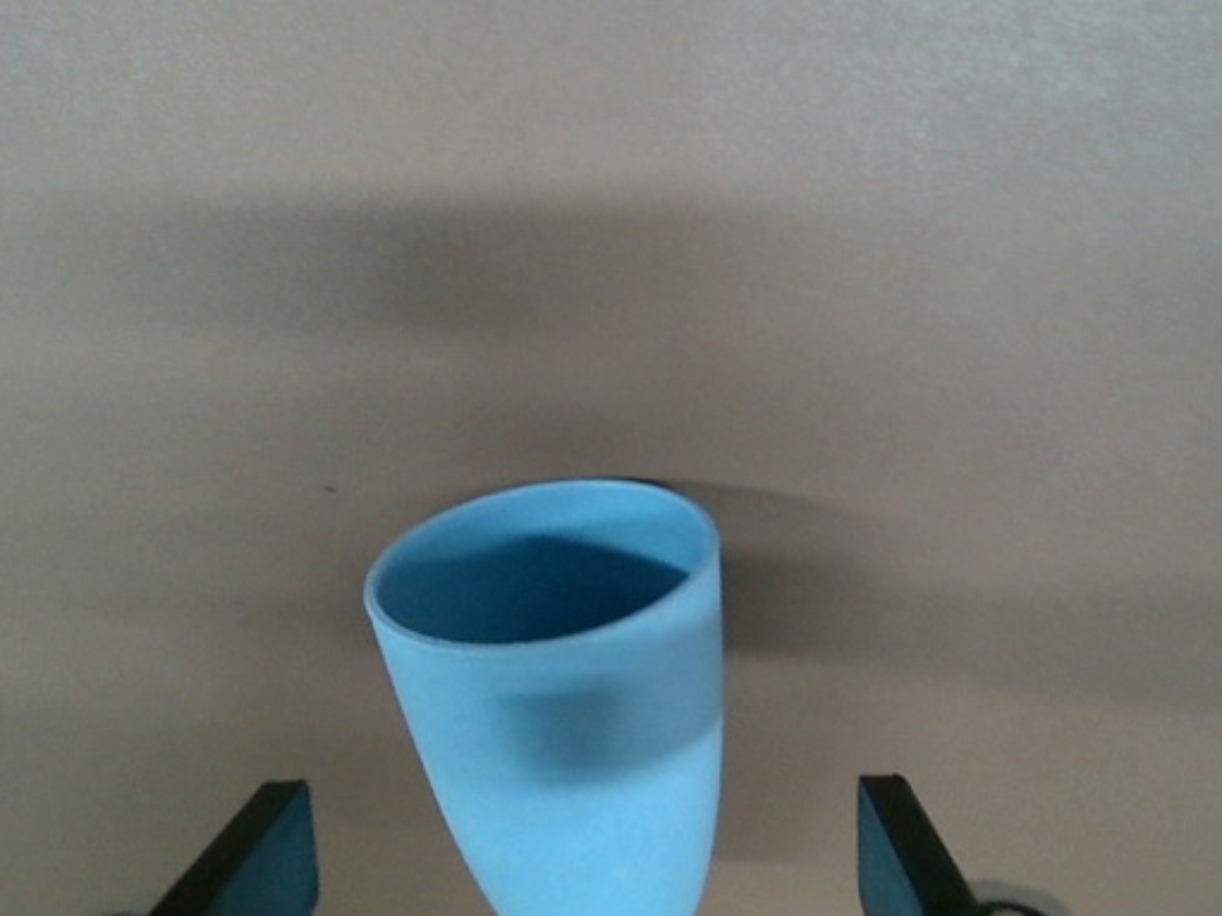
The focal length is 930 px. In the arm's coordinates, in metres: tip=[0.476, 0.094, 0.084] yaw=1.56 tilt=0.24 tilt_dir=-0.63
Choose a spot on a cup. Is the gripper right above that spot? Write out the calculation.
Cup: pixel (567, 721)
Spot straight below the gripper: (619, 692)
Offset right in the image ≈ -0.010 m
Offset up in the image ≈ -0.005 m
Image right, in the arm's axes = (cos(yaw), sin(yaw)) = (cos(1.56), sin(1.56)) = (0.011, 1.000)
Image up, in the arm's axes = (-sin(yaw), cos(yaw)) = (-1.000, 0.011)
Move = offset right * image right + offset up * image up = -0.010 * (0.011, 1.000) + (-0.005) * (-1.000, 0.011) = (0.005, -0.010) m
Goal = tip + move = (0.476, 0.094) + (0.005, -0.010) = (0.481, 0.084) m
Length of the move = sqrt(0.005^2 + (-0.010)^2) = 0.011 m
Lined up (within 0.02 m)? 0.011 < 0.02, so yes
